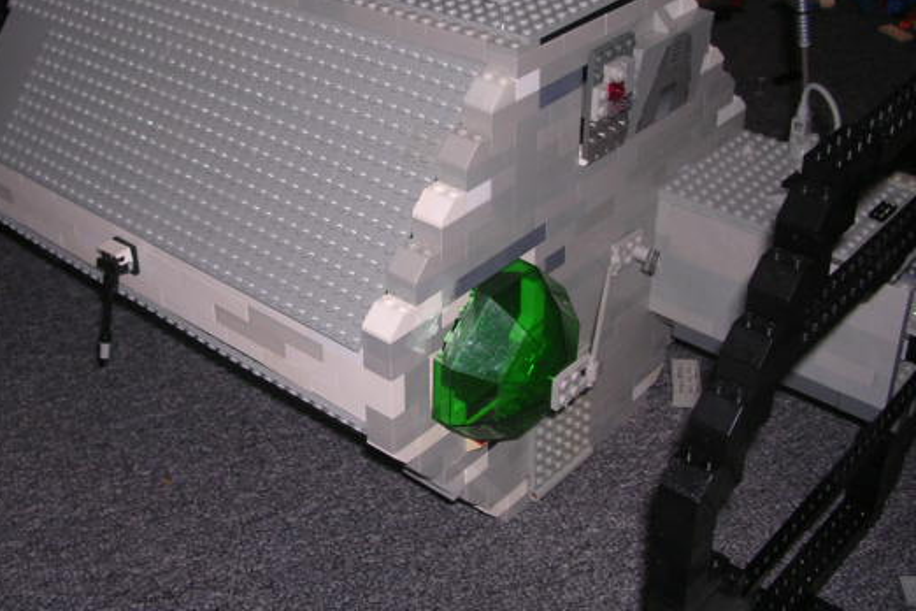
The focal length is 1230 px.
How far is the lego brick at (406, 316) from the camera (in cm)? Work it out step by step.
Opposite edges: (372, 337), (436, 296)
Physical span ≈ 3.1 cm
Span in pixels = sqrt((436 - 372)^2 + (337 - 296)^2) = 76 px
Depth = focal length * physical span / span in pixels = 1230 * 3.1 / 76 = 50.2 cm
